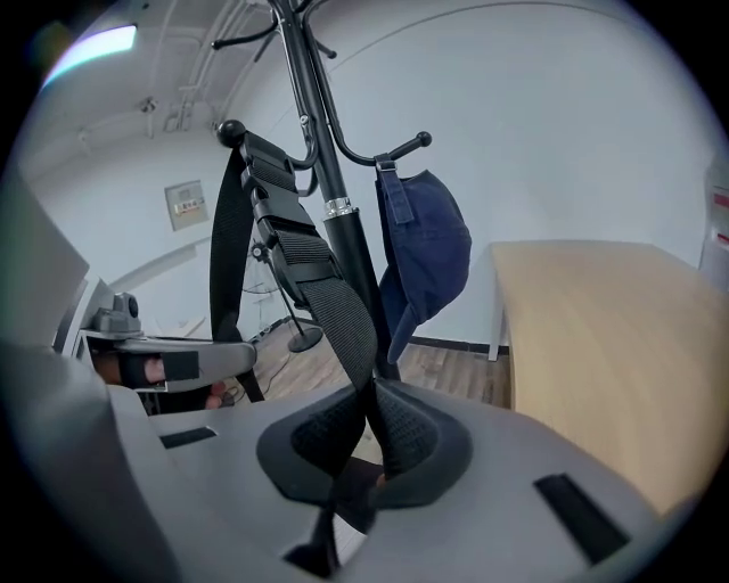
Input: Not the pixel distance, the real one: how far is the spot at pixel 378,150 from the spot at pixel 416,382 in cm?
Output: 152.7 centimetres.
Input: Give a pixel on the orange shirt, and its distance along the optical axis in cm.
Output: Orange shirt not visible.
Input: Is the separation between the blue cap near 427,244 and the camera under 40 centimetres? Answer yes or no.
Output: Yes.
Input: Which of the spot at pixel 452,371 and the spot at pixel 362,385 is at the front, depth-wise?
Output: The spot at pixel 362,385.
